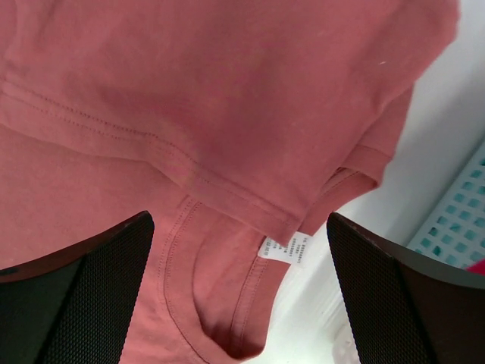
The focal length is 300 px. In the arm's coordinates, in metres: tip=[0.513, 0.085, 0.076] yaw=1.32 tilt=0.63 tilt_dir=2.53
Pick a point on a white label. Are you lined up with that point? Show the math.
White label: at (286, 249)
Going straight down, the gripper lands at: (221, 189)
Error right in the image ~ 0.048 m
Error up in the image ~ -0.050 m
Image right, in the arm's axes = (cos(yaw), sin(yaw)) = (cos(1.32), sin(1.32)) = (0.248, 0.969)
Image up, in the arm's axes = (-sin(yaw), cos(yaw)) = (-0.969, 0.248)
Move = error right * image right + error up * image up = 0.048 * (0.248, 0.969) + (-0.050) * (-0.969, 0.248) = (0.060, 0.034) m
New position = tip + move = (0.513, 0.085) + (0.060, 0.034) = (0.573, 0.119) m
Distance to move = sqrt(0.060**2 + 0.034**2) = 0.069 m
Lined up (within 0.02 m)? 0.069 >= 0.02, so no
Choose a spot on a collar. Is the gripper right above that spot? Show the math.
Collar: at (249, 299)
Going straight down, the gripper lands at: (221, 189)
Error right in the image ~ 0.023 m
Error up in the image ~ -0.096 m
Image right, in the arm's axes = (cos(yaw), sin(yaw)) = (cos(1.32), sin(1.32)) = (0.248, 0.969)
Image up, in the arm's axes = (-sin(yaw), cos(yaw)) = (-0.969, 0.248)
Move = error right * image right + error up * image up = 0.023 * (0.248, 0.969) + (-0.096) * (-0.969, 0.248) = (0.099, -0.002) m
New position = tip + move = (0.513, 0.085) + (0.099, -0.002) = (0.612, 0.083) m
Distance to move = sqrt(0.099**2 + (-0.002)**2) = 0.099 m
Lined up (within 0.02 m)? 0.099 >= 0.02, so no
